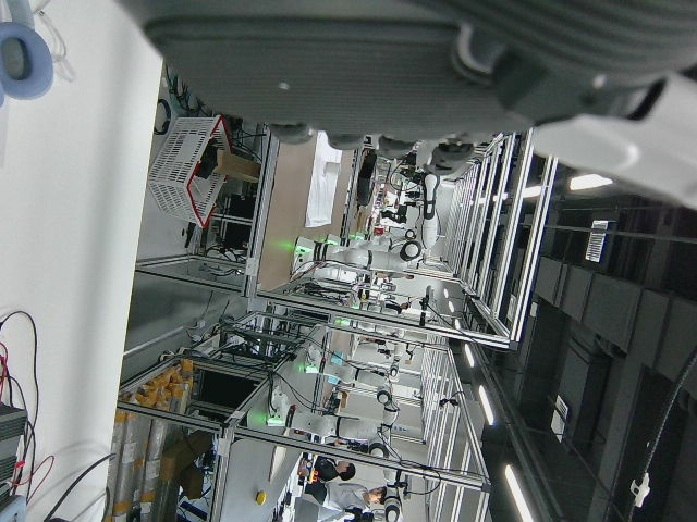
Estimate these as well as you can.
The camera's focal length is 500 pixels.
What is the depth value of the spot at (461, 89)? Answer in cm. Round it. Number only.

10

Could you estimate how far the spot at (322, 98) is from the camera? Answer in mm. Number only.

107

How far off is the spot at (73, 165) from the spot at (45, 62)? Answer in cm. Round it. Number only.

21

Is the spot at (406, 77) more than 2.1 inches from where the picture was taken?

Yep

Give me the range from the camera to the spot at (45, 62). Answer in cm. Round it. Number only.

75

